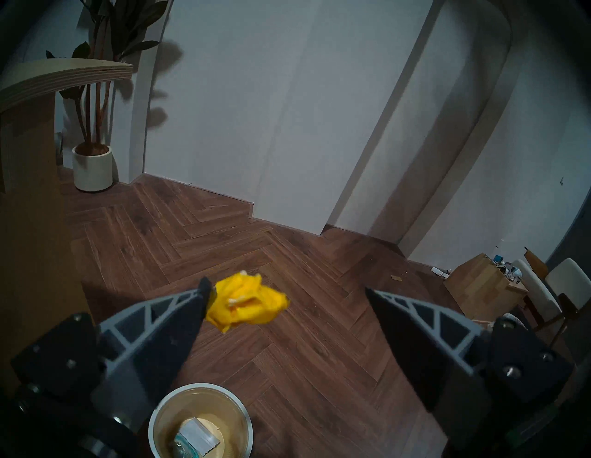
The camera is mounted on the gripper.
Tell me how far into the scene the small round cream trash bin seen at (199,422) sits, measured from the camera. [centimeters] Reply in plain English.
From the lens, the small round cream trash bin seen at (199,422) is about 49.9 cm away.
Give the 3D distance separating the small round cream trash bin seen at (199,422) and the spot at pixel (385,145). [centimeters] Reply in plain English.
Measured point to point, the small round cream trash bin seen at (199,422) and the spot at pixel (385,145) are 168.5 cm apart.
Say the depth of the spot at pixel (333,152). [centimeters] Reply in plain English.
The spot at pixel (333,152) lies at roughly 127.2 cm from the camera.
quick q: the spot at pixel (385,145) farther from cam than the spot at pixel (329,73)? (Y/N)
Y
